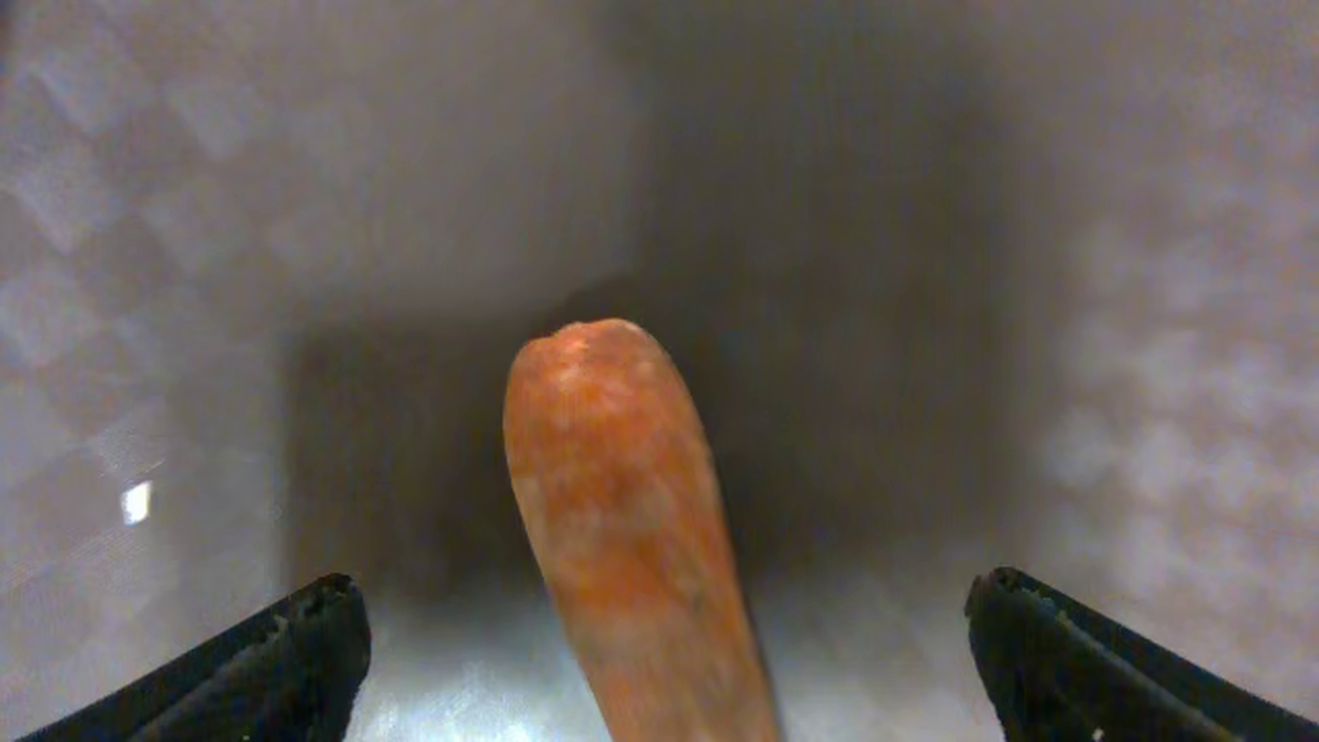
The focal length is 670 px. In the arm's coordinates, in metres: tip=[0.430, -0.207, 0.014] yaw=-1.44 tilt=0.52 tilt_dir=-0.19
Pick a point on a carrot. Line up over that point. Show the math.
Carrot: at (617, 514)
Spot straight below the gripper: (658, 608)
Offset right in the picture ≈ -0.006 m
Offset up in the picture ≈ 0.014 m
Picture right, in the arm's axes = (cos(yaw), sin(yaw)) = (cos(-1.44), sin(-1.44)) = (0.130, -0.991)
Picture up, in the arm's axes = (-sin(yaw), cos(yaw)) = (0.991, 0.130)
Move = offset right · picture right + offset up · picture up = -0.006 · (0.130, -0.991) + 0.014 · (0.991, 0.130) = (0.013, 0.008) m
New position = tip + move = (0.430, -0.207) + (0.013, 0.008) = (0.443, -0.199) m
Distance to move = √(0.013² + 0.008²) = 0.015 m
Lined up to begin with (within 0.02 m)? 0.015 < 0.02, so yes
